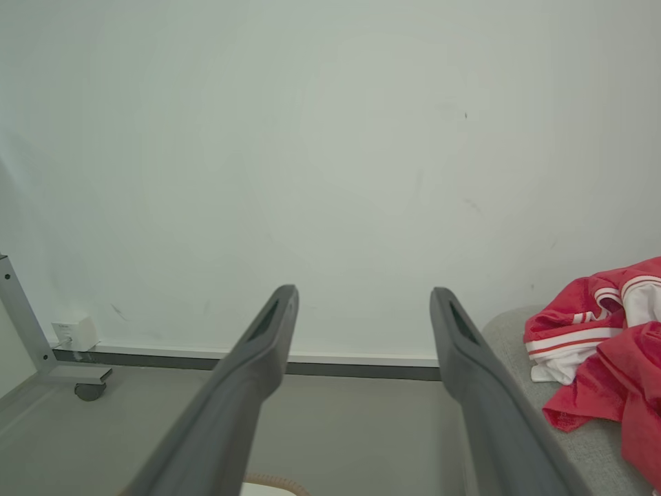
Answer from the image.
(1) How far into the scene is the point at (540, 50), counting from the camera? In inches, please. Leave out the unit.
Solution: 20.6
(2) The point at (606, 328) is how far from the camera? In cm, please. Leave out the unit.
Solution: 29.3
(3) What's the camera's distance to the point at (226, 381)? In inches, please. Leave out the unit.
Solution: 3.0
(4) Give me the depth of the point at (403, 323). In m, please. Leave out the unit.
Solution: 0.750
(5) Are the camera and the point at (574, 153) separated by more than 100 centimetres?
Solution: No.
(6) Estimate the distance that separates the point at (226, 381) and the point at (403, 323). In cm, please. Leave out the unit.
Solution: 71.4
